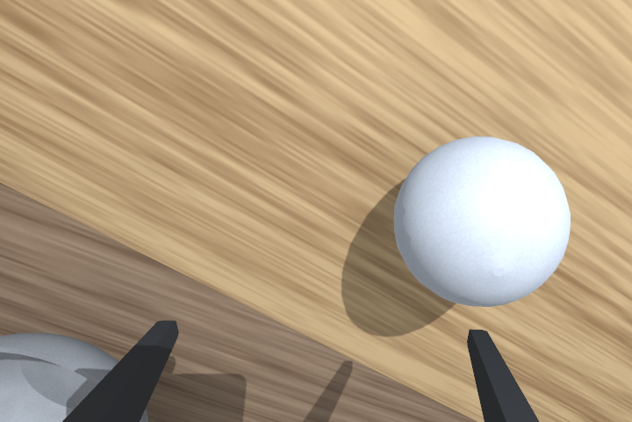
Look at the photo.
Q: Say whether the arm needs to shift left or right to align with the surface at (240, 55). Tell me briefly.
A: Left for the surface at (240, 55).
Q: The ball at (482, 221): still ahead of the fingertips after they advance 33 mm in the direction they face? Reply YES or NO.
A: NO
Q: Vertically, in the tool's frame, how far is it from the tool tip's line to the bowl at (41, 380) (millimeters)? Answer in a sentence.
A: Moving 103 mm down aligns it.
